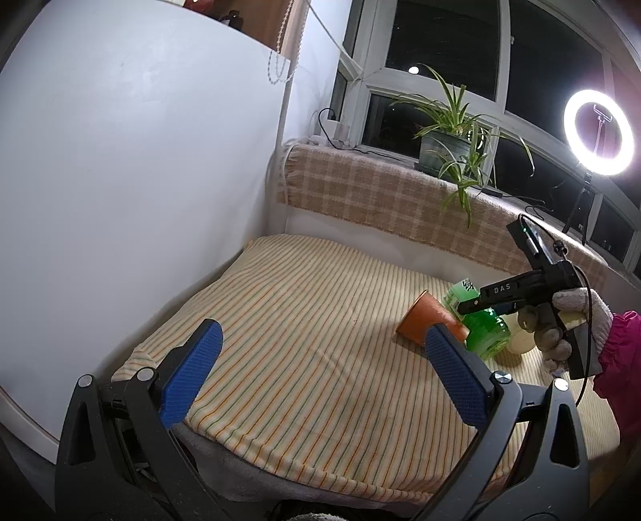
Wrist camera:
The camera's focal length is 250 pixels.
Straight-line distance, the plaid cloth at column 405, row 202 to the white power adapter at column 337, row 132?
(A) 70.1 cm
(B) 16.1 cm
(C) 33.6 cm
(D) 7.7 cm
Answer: (C) 33.6 cm
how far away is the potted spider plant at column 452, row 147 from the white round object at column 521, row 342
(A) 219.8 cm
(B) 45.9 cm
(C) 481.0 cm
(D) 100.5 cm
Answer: (B) 45.9 cm
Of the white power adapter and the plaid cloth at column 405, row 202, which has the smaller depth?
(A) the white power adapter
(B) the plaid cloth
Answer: (B) the plaid cloth
